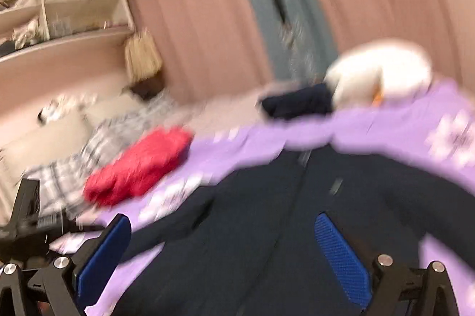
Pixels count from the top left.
Width of the dark garment at <313, 99> greater than 2 inches? Answer: yes
For this image, determine the depth of the red puffer jacket at <160, 151>. Answer: about 36.6 inches
need distance the white plush toy at <389, 69> to the dark garment at <313, 99> Answer: about 12.8 inches
